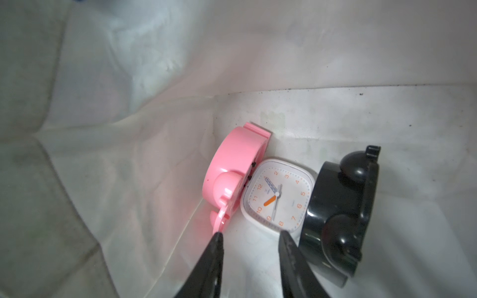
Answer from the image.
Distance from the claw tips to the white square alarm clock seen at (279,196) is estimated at 12.4 centimeters.
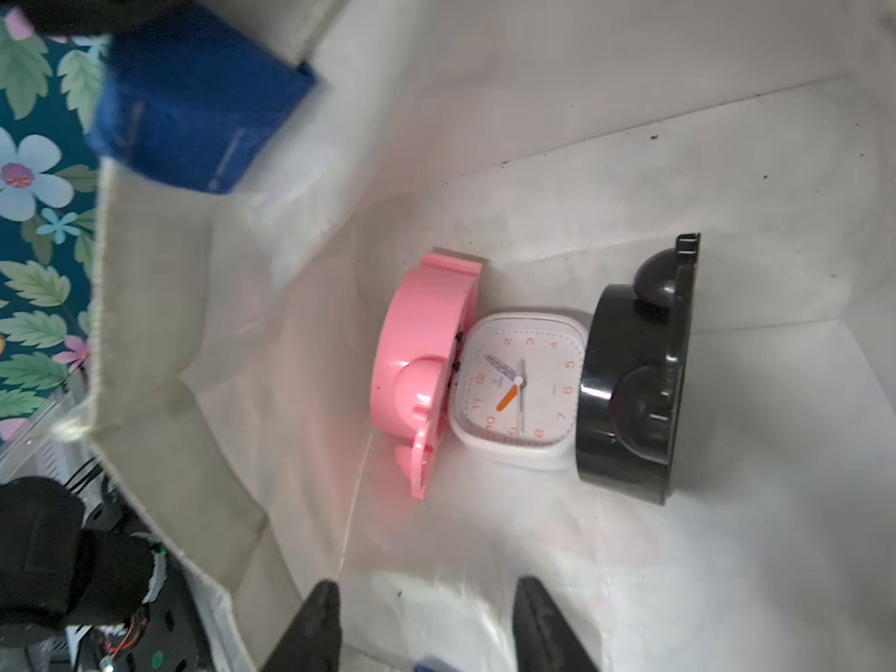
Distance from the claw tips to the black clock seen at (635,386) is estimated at 14.1 centimeters.
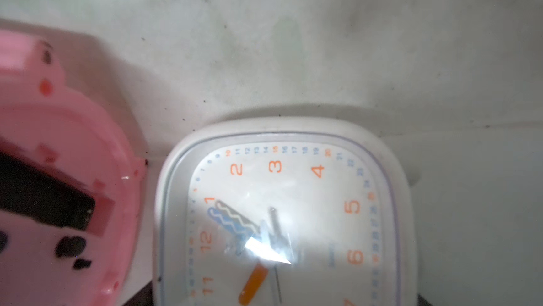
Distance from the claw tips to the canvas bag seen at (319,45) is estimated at 9.2 centimeters.
